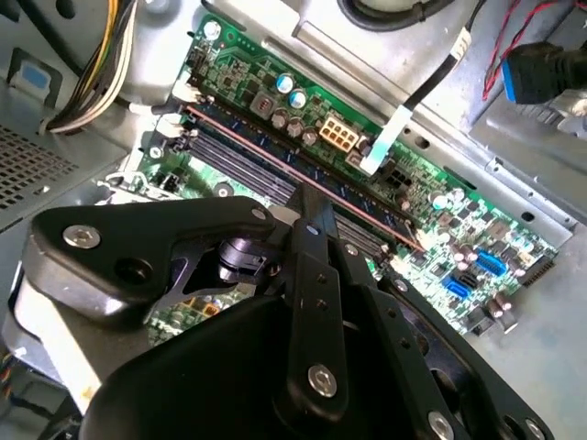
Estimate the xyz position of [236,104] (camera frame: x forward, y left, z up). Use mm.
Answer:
(190, 30, 60)

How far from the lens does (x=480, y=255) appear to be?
22.2 cm

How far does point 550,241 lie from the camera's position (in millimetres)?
226

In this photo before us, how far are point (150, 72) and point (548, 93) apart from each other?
189mm

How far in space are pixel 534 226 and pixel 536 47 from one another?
4.84 inches

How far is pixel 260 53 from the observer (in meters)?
0.180

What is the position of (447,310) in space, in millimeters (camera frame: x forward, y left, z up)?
(247, -106, -62)

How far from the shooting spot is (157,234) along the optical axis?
8.1 centimetres

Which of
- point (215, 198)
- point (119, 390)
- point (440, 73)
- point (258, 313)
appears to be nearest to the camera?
point (119, 390)

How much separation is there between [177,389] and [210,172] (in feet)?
0.542

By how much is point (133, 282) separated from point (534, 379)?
226 millimetres

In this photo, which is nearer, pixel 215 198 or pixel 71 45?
pixel 215 198

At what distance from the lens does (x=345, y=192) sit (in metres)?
0.186

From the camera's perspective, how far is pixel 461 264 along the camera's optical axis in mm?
227

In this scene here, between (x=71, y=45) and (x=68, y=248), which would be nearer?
(x=68, y=248)

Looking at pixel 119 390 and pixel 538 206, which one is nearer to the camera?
pixel 119 390

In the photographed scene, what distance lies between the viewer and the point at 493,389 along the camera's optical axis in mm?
86

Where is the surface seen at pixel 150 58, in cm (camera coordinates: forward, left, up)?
(19.3, 7.6, 8.6)

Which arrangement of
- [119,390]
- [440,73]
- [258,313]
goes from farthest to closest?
[440,73], [258,313], [119,390]

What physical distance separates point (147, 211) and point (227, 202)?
28 millimetres

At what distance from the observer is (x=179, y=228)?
8.7 centimetres

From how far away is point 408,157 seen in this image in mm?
200

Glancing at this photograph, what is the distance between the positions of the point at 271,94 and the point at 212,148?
43 millimetres
